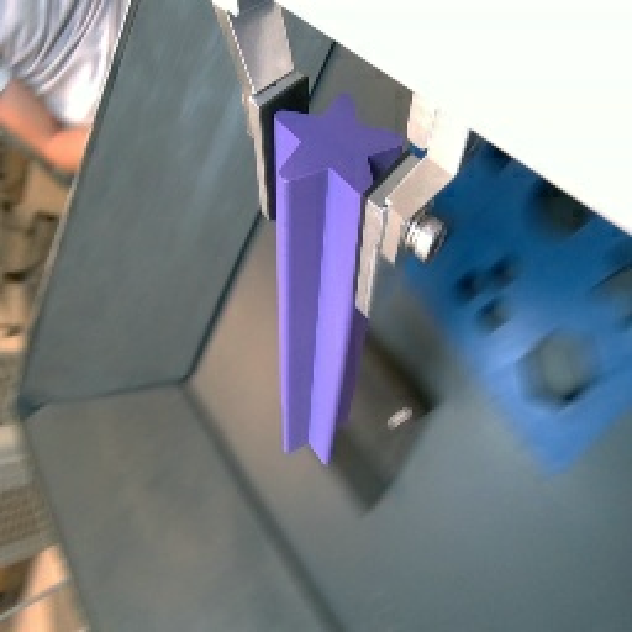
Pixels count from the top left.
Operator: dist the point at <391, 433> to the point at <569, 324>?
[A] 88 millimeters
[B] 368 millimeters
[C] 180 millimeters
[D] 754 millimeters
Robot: C
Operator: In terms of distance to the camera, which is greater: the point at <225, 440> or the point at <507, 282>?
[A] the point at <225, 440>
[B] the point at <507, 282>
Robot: A
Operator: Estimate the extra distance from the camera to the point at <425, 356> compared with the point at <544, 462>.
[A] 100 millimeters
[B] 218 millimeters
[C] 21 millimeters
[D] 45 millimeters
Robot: A
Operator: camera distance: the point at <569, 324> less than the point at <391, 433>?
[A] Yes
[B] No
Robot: A
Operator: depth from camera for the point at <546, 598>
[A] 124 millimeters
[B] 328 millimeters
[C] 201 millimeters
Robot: B
